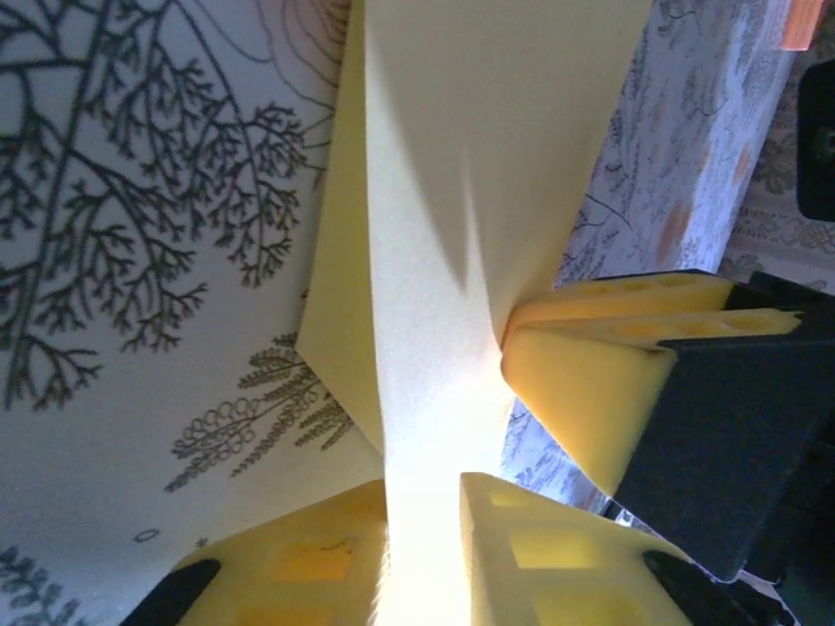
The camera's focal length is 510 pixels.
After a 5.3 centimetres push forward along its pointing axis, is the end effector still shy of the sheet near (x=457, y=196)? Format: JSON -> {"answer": false}
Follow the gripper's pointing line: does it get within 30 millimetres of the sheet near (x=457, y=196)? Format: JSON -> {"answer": false}
